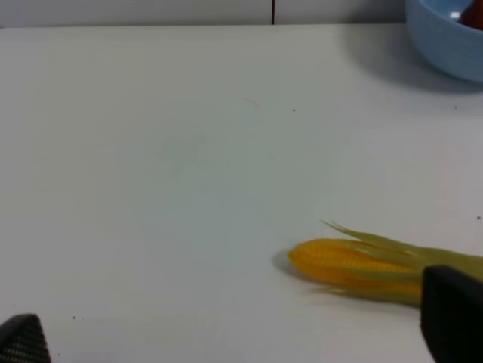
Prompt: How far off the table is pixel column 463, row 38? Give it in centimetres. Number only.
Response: 8.9

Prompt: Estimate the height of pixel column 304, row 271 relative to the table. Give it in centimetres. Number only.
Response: 1.7

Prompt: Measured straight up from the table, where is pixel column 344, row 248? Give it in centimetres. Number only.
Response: 3.7

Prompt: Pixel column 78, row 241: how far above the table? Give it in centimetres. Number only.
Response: 0.0

